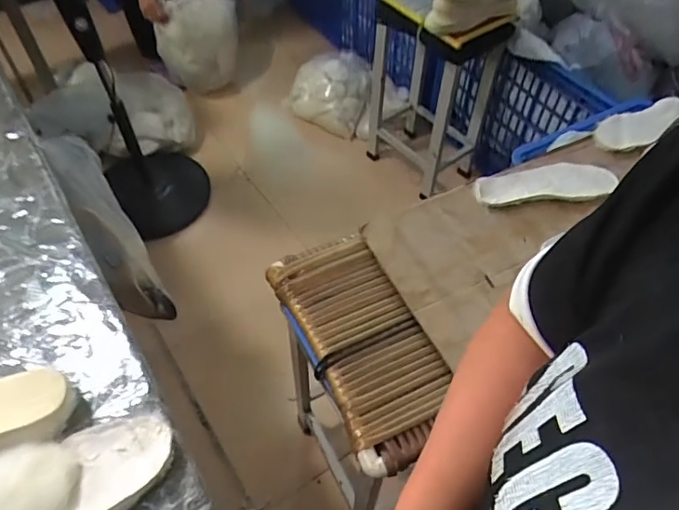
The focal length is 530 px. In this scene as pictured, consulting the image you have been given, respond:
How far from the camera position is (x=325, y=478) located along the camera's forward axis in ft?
4.14

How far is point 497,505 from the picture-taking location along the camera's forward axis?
27.1 centimetres

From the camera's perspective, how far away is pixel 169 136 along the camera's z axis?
1810 millimetres

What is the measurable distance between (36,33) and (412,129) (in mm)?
1209

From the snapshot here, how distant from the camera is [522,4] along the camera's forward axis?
54.67 inches

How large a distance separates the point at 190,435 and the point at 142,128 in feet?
3.39

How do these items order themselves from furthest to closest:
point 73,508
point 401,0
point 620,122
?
1. point 401,0
2. point 620,122
3. point 73,508

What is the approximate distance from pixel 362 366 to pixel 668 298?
596 mm

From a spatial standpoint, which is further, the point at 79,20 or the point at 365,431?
the point at 79,20

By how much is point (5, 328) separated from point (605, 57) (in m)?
1.38

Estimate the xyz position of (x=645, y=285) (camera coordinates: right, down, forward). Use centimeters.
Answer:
(14.4, 1.4, 24.9)

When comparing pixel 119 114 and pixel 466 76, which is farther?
pixel 466 76

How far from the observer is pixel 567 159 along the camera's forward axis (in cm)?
104.7

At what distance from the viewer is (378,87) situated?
181.1 cm

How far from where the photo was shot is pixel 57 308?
62.8 cm

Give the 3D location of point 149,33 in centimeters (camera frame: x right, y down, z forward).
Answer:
(-61.5, -71.4, 170.9)

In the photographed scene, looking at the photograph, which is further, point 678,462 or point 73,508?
point 73,508

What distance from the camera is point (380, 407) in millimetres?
758

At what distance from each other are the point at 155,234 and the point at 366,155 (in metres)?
0.80

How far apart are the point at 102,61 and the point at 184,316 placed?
0.86 metres

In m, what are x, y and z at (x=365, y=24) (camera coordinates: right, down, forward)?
(0.090, -0.808, 1.855)

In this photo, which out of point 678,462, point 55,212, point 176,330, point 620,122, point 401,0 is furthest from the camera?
point 176,330

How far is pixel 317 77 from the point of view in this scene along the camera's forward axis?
1.81 m
